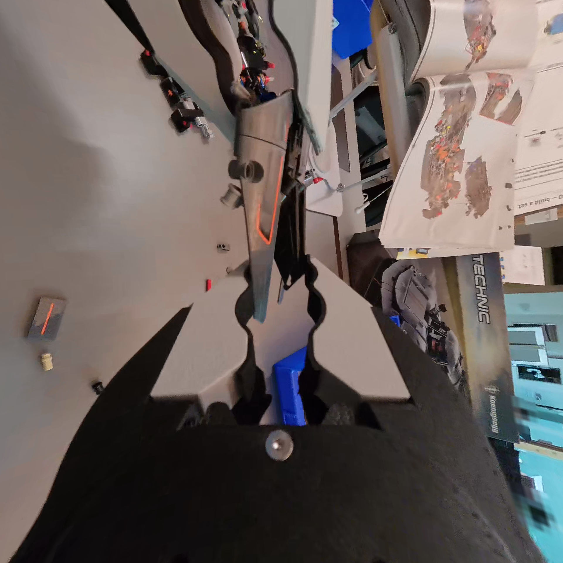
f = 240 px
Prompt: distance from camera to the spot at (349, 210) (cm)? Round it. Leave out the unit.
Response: 59

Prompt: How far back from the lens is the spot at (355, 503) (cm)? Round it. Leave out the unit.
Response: 4

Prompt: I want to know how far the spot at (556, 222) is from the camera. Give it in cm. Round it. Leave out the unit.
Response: 472

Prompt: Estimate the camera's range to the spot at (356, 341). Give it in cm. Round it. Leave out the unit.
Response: 8

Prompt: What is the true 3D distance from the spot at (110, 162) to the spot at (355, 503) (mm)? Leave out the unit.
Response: 293

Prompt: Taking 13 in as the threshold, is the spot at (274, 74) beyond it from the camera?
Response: yes

